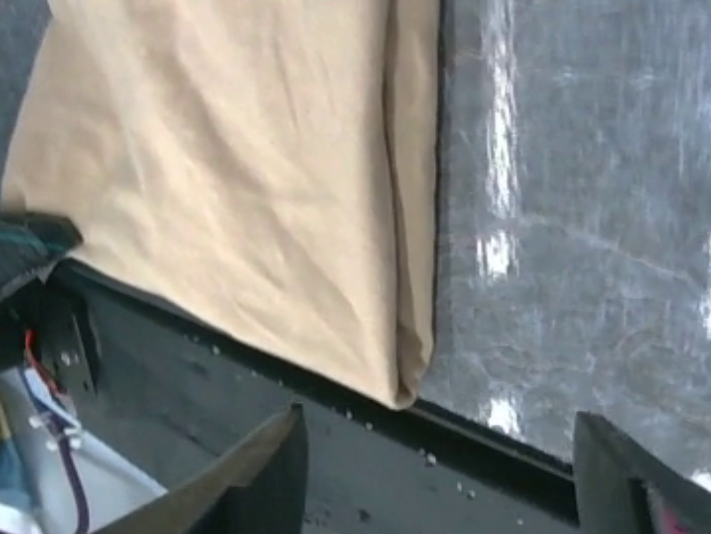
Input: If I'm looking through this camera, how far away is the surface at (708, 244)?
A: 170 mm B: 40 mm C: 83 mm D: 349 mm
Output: A
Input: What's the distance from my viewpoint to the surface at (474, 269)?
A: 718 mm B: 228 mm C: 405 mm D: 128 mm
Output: B
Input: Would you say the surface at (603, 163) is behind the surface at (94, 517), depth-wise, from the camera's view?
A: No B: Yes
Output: A
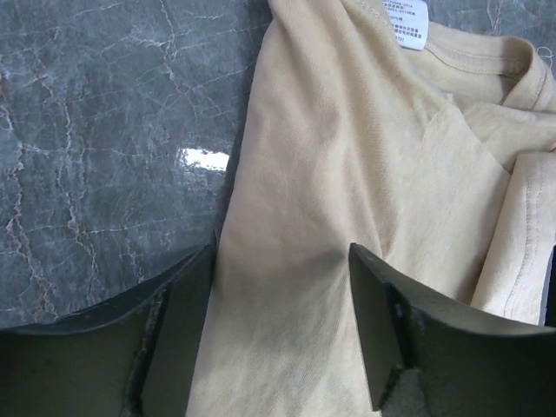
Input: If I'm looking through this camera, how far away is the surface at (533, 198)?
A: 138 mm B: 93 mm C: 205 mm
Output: C
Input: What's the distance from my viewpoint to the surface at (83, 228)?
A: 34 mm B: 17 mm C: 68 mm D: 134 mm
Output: D
